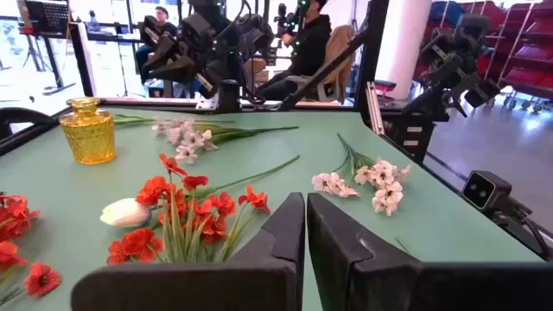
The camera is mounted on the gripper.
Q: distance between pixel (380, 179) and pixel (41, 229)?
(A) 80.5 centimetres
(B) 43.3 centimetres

(B)

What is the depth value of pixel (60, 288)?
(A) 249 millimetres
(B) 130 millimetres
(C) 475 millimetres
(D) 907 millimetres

(A)

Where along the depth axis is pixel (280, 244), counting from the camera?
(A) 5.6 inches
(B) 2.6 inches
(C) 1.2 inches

(B)

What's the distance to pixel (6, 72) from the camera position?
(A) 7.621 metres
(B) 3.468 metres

(B)

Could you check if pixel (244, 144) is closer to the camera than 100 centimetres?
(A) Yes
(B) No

(A)

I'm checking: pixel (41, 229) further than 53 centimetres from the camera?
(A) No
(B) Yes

(A)

